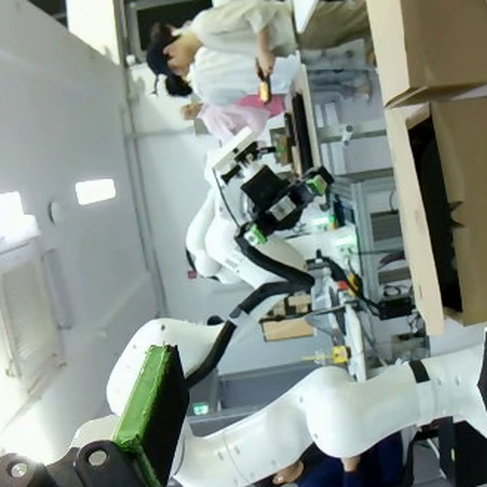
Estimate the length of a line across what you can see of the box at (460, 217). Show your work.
Actual size ≈ 24.3 cm
Endpoints: (443, 101), (477, 322)
Size in the image = √((477 − 443)² + (322 − 101)²) = 224 px
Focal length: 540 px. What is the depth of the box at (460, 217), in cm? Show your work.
Distance = focal length × actual size / size in the image = 540 × 24.3 / 224 = 58.6 cm
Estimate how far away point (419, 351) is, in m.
2.49
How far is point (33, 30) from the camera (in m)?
3.27
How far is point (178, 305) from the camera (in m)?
5.81
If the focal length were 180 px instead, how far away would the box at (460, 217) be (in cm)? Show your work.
Distance = focal length × actual size / size in the image = 180 × 24.3 / 224 = 19.5 cm
